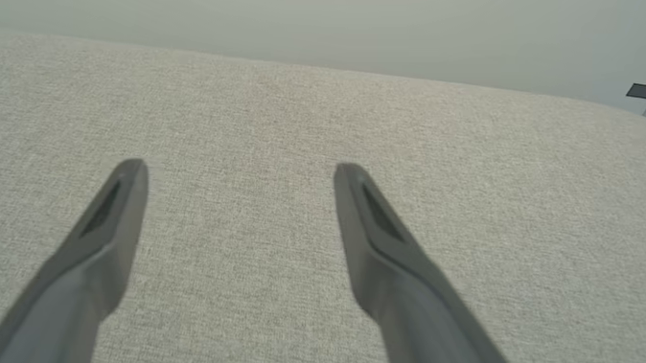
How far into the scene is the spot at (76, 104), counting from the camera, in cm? 32.4 centimeters.
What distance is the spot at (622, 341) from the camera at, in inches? 11.0 inches.
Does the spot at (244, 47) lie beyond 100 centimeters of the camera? No.
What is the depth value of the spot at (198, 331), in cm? 22.4 centimeters.
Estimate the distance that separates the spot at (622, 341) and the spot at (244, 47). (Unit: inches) 20.7 inches.
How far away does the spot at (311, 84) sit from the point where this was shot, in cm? 42.1 centimeters.
